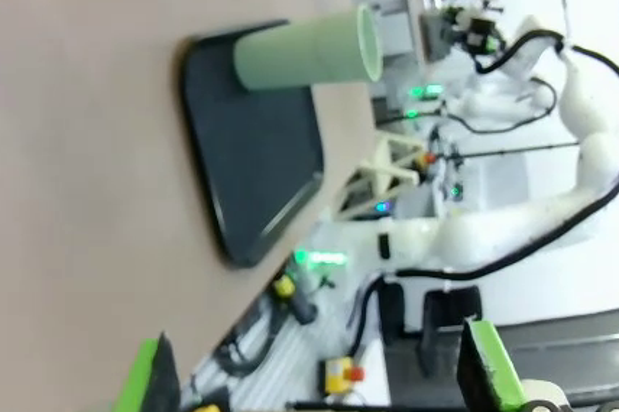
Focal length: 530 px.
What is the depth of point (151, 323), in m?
0.440
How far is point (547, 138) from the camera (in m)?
2.740
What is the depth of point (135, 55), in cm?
45.7
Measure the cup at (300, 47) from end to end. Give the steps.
Real size ≈ 17.3 cm
Opposite edges: (235, 53), (379, 41)
Size in the image = √((379 − 235)² + (53 − 41)²) = 144 px
